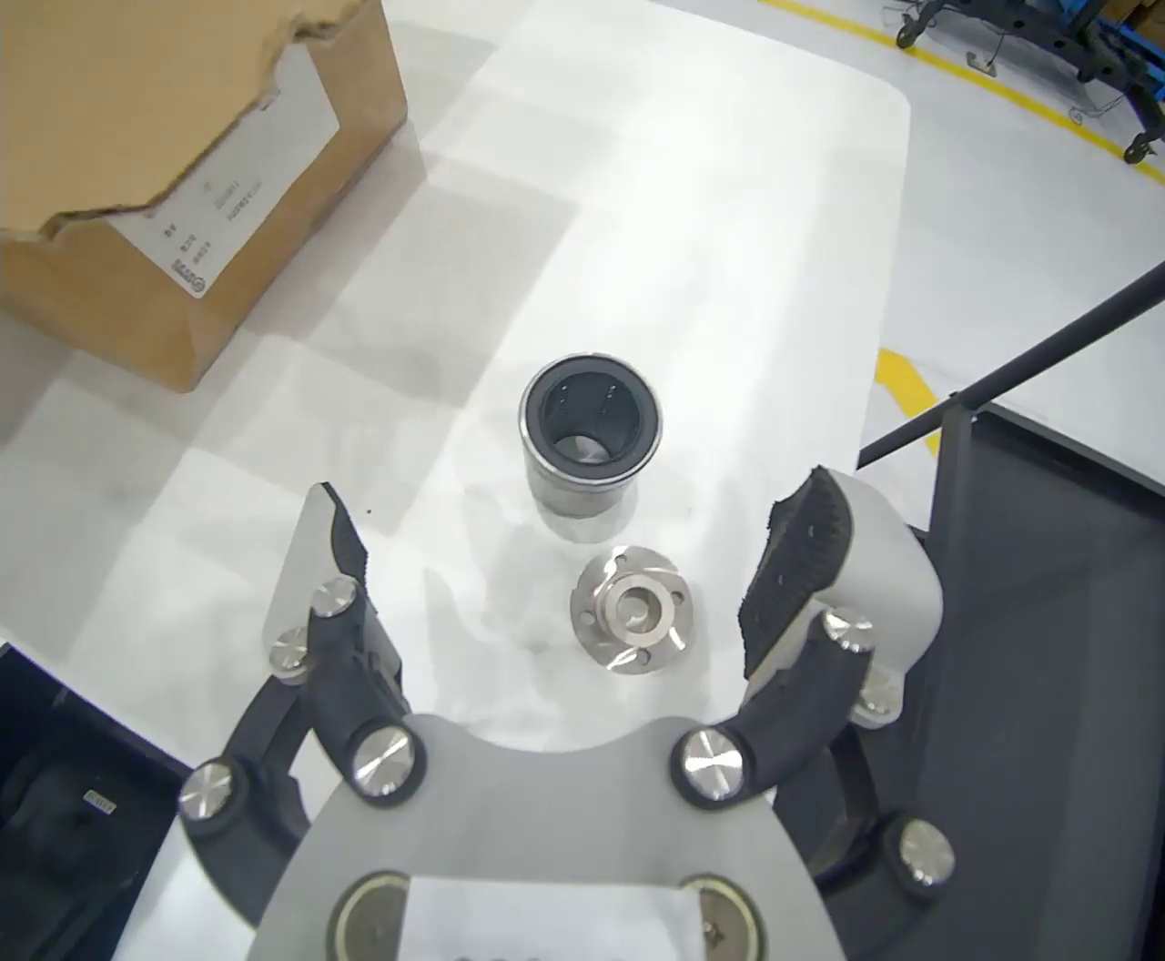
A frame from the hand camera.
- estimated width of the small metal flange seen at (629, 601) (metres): 0.055
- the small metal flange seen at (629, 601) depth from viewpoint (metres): 0.191
